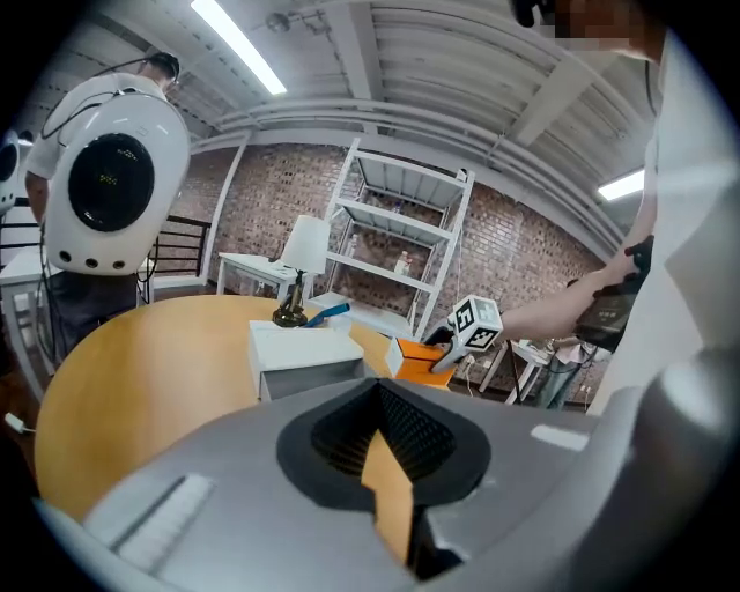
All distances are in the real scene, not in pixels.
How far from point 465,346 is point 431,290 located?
0.978 meters

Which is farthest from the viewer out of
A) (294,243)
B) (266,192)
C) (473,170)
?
(266,192)

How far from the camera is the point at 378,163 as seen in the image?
1225 millimetres

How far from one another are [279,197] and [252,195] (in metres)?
0.495

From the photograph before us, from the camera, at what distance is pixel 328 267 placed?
192.7 cm

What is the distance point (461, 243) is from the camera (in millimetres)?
1699

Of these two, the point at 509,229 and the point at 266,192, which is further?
the point at 266,192

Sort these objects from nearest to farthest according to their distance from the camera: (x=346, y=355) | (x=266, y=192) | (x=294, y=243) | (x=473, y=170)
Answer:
(x=346, y=355)
(x=294, y=243)
(x=473, y=170)
(x=266, y=192)

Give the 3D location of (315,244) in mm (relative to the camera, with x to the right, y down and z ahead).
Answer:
(-183, -161, 542)

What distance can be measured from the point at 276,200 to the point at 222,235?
3.655 feet

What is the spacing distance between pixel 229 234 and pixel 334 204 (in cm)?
205.3

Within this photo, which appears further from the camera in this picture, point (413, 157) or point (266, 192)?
point (266, 192)

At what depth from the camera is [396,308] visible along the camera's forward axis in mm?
1947

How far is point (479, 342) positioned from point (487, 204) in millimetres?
2011

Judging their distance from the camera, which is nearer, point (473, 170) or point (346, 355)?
point (346, 355)

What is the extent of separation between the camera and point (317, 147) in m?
1.823

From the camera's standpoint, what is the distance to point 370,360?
1.820 ft

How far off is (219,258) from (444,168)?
132.12 inches

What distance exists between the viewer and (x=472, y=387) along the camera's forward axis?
188.8cm

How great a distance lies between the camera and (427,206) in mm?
1666

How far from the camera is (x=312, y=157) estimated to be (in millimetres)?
1848

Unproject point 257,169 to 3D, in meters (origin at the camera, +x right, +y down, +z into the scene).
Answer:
(-1.658, -1.817, 1.948)

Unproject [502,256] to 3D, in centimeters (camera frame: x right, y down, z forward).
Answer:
(145.3, -41.9, 164.3)
